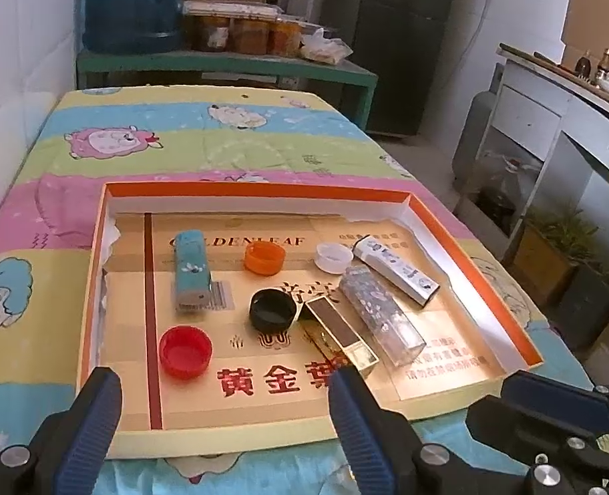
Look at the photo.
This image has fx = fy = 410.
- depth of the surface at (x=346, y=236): 38 centimetres
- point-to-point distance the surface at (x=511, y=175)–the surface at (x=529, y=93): 36 centimetres
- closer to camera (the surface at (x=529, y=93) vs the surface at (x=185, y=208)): the surface at (x=185, y=208)
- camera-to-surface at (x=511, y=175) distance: 150 centimetres
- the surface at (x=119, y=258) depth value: 28 centimetres
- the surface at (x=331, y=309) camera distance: 27 centimetres
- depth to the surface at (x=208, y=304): 27 centimetres
